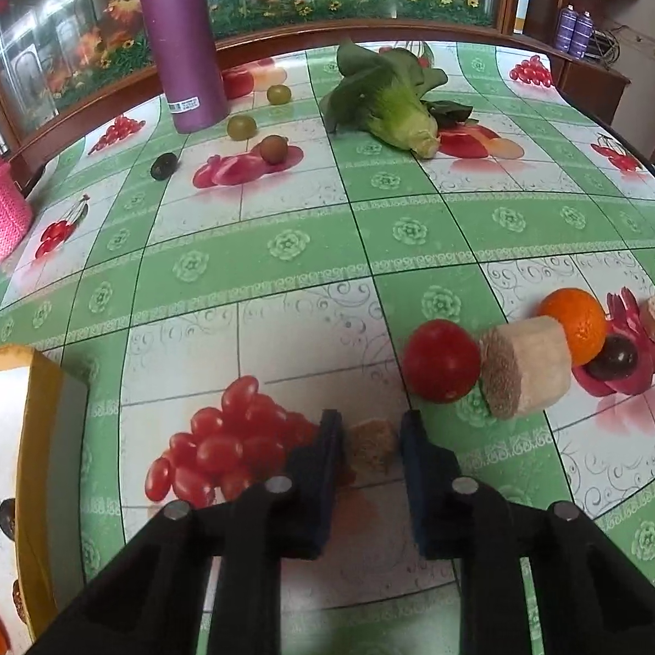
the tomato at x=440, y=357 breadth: 1 in
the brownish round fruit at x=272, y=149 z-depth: 8 in
